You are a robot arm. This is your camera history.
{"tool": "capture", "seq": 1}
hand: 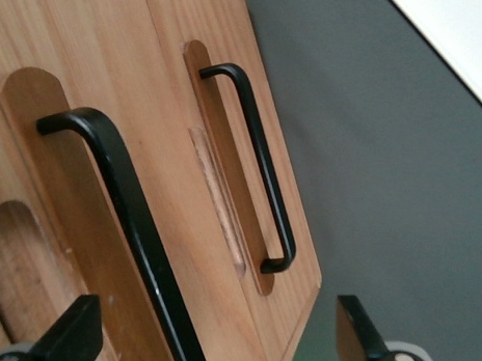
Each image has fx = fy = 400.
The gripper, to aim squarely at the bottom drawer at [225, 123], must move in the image up.
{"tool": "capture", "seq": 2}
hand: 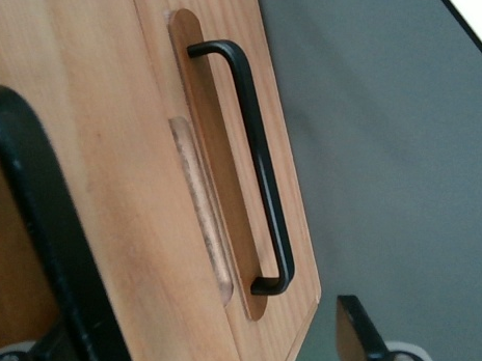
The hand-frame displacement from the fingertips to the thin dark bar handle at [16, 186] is 0.04 m to the left, 0.06 m up and 0.05 m back.
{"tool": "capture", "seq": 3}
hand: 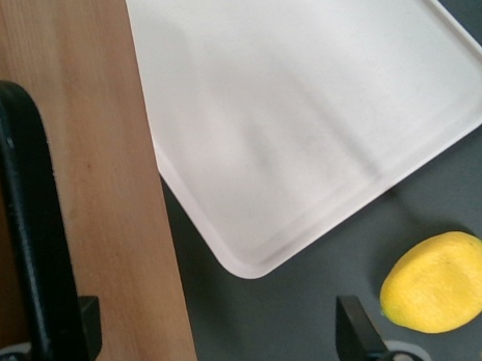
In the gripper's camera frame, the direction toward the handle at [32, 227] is up.
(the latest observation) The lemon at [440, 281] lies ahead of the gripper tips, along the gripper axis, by 0.11 m.
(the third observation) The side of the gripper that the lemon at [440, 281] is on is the right.
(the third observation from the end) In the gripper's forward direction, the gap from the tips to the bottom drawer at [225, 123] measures 0.16 m.
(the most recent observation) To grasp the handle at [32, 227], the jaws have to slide left.
